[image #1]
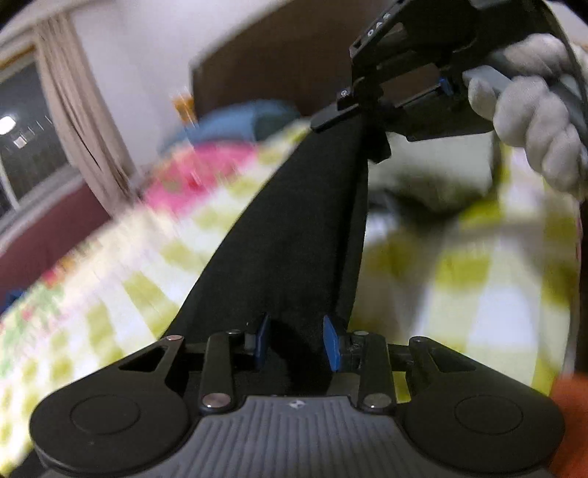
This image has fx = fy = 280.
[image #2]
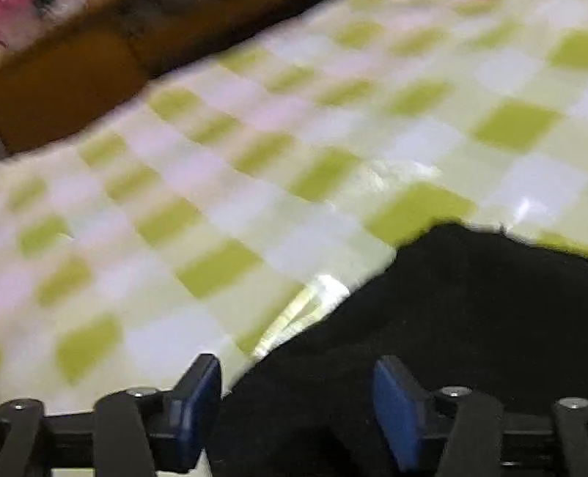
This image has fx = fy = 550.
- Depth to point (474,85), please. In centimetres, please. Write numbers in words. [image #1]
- Eleven centimetres
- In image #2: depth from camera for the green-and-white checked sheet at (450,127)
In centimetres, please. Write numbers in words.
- Forty centimetres
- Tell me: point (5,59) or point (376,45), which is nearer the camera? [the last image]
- Point (376,45)
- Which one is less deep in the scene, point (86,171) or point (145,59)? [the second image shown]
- Point (86,171)
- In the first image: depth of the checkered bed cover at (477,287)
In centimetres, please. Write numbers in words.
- Nineteen centimetres
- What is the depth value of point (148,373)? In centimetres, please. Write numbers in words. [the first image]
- Seven centimetres
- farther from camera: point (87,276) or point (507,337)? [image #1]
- Point (87,276)
